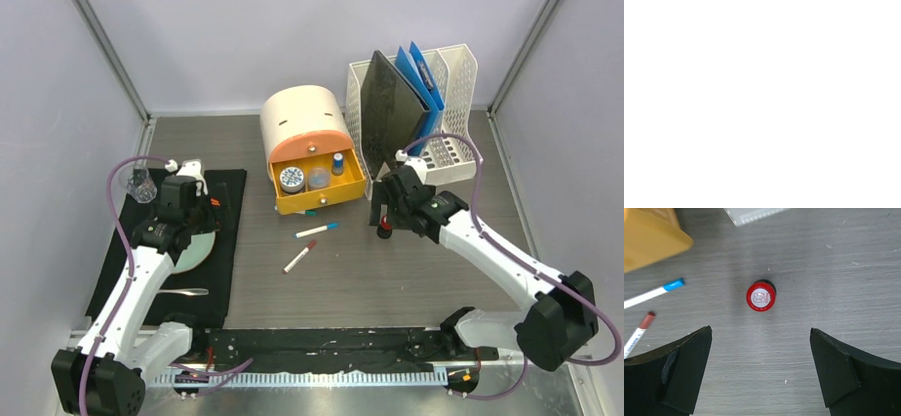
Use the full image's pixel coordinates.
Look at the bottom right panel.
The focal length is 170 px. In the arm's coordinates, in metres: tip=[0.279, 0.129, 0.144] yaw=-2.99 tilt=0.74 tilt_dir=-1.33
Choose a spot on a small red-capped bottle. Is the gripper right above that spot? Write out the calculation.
Small red-capped bottle: at (761, 297)
Spot straight below the gripper: (767, 311)
Offset right in the image: about -0.004 m
Offset up in the image: about 0.028 m
Image right, in the arm's axes = (cos(yaw), sin(yaw)) = (cos(-2.99), sin(-2.99)) = (-0.989, -0.151)
Image up, in the arm's axes = (-sin(yaw), cos(yaw)) = (0.151, -0.989)
Move = offset right * image right + offset up * image up = -0.004 * (-0.989, -0.151) + 0.028 * (0.151, -0.989) = (0.008, -0.027) m
Goal = tip + move = (0.279, 0.129) + (0.008, -0.027) = (0.287, 0.102) m
Length of the move = sqrt(0.008^2 + (-0.027)^2) = 0.028 m
Lined up (within 0.02 m)? 0.028 >= 0.02, so no
